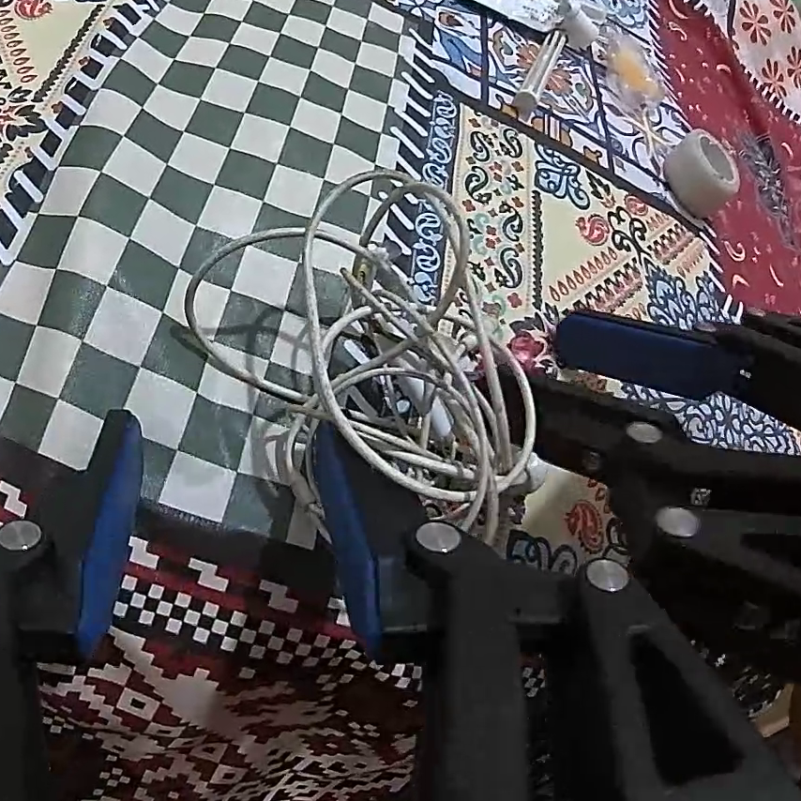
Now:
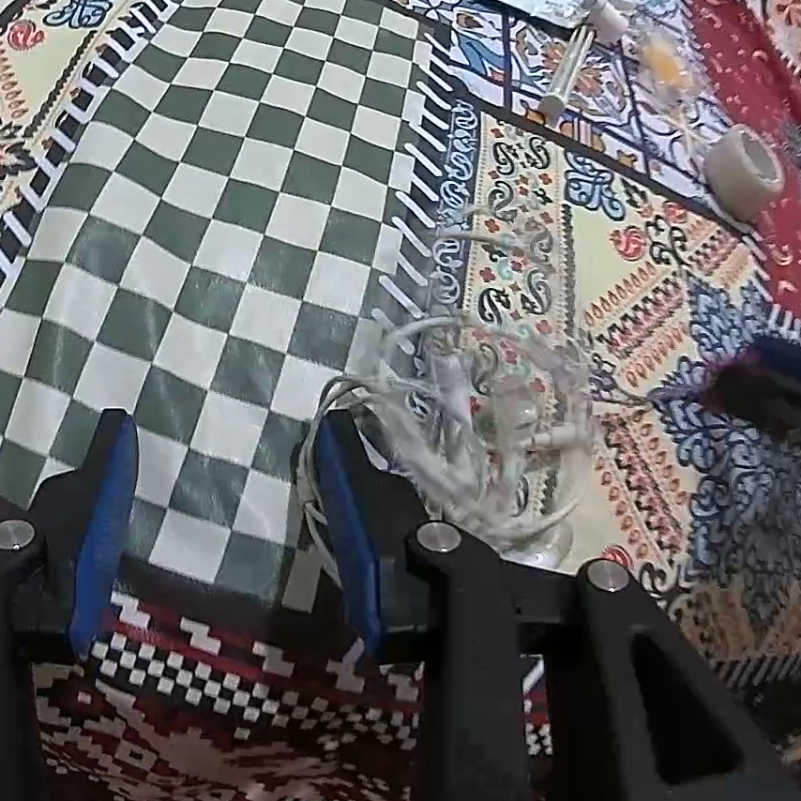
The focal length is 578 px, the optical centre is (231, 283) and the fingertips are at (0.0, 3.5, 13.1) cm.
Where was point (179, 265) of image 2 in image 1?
[184, 226]
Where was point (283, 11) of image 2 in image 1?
out of view
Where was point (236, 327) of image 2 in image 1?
[238, 284]
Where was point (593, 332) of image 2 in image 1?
[559, 307]
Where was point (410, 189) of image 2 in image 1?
[395, 168]
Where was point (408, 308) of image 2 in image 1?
[394, 274]
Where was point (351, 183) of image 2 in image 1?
[342, 159]
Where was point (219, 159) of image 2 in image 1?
[220, 131]
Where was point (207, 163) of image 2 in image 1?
[210, 134]
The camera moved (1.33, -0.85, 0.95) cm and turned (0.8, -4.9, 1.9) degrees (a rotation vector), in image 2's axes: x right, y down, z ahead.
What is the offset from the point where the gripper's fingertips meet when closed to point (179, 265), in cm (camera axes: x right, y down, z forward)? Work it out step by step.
Match in image 1: (184, 226)
Lens distortion: small
Without the rotation = (184, 226) rotated by (-0.8, 4.9, -1.9) degrees = (232, 235)
Parallax in x = 232 - 179 = 53 px
Pixels from centre = 232 - 231 = 1 px
Depth = (focal length × move right - pixels from centre × move ahead) / parallax = (578 × 1.33 - 1 × 0.95) / 53 = (768.74 - 0.95) / 53 = 767.79 / 53 = 14.5 cm
Right of the camera = (x - centre x) × depth / focal length = (179 - 231) × 14.5 / 578 = -1.3 cm
Down from the camera = (y - centre y) × depth / focal length = (265 - 283) × 14.5 / 578 = -0.5 cm
From the fingertips = (right, down, depth) - fingertips = (-1.3, -0.5, 14.5) - (0.0, 3.5, 13.1) = (-1.3, -4.0, 1.4) cm
Is that point where the fingertips would close? no
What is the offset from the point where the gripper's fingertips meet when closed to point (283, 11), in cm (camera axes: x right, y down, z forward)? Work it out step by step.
Match in image 1: out of view, so can't triangulate
Estimated depth ≈ 19.5 cm
Right of the camera ≈ 1.9 cm
Down from the camera ≈ -10.0 cm
From the fingertips = (right, down, depth) - fingertips = (1.9, -10.0, 19.5) - (0.0, 3.5, 13.1) = (1.9, -13.5, 6.4) cm
Is that point where the fingertips would close? no
